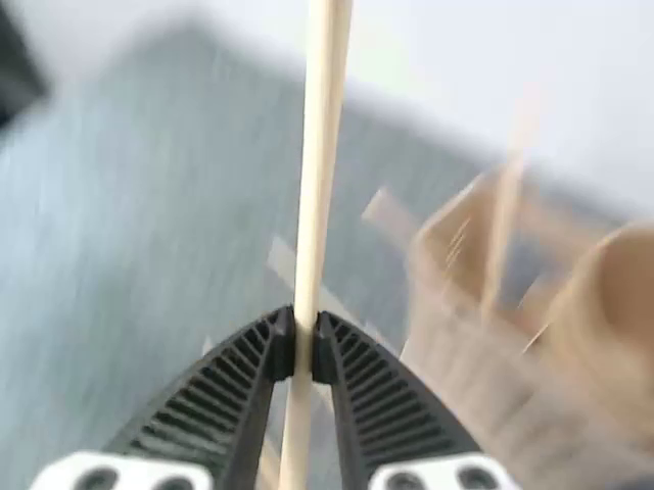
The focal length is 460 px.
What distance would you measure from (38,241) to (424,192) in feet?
1.329

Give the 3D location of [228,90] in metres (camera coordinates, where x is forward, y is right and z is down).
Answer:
(0.588, -0.119, -0.191)

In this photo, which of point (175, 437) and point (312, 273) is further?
point (312, 273)

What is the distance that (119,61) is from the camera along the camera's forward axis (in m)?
0.662

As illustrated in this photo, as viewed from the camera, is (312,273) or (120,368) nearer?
(312,273)

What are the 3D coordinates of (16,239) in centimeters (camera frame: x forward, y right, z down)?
(50.0, -32.7, -0.2)

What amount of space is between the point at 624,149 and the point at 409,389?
15.32 inches

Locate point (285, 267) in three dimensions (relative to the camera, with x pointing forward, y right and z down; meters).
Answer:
(0.428, -0.034, 0.025)

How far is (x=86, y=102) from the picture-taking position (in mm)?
616

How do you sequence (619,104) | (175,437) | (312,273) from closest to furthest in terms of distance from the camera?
(175,437), (312,273), (619,104)

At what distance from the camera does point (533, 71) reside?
0.381m

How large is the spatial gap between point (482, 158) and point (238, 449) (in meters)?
0.447

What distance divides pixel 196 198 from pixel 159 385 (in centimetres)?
19.7

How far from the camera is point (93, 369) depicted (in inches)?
15.83

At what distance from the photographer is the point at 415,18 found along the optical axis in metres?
0.409

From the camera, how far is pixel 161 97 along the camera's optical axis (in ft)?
1.970

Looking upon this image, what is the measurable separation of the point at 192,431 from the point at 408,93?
45.1cm

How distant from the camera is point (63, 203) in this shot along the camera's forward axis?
51.8 cm

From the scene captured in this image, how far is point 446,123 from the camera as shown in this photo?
487 millimetres

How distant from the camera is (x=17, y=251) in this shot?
490mm

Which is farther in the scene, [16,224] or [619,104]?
[16,224]

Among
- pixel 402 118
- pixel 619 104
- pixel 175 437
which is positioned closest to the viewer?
pixel 175 437

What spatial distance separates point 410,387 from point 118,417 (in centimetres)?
35.0
